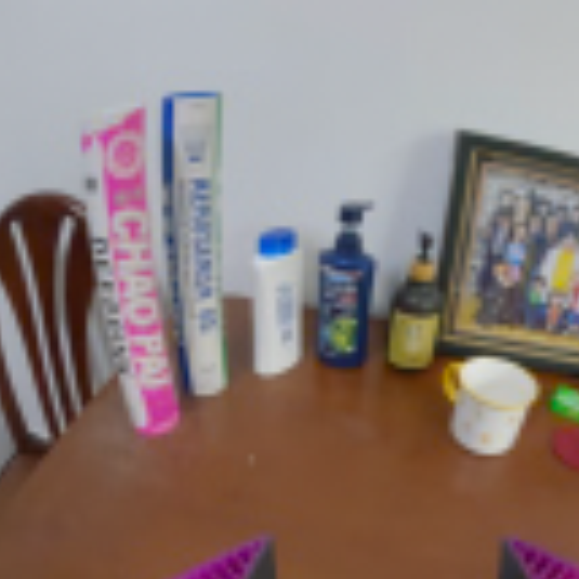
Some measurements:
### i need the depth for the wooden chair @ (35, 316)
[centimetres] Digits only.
87.9

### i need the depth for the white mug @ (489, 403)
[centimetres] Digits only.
47.9

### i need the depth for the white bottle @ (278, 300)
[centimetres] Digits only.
62.0

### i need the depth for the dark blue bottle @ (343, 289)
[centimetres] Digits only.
61.7

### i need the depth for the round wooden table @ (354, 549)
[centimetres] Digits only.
40.9

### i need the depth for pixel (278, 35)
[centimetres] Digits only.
67.0

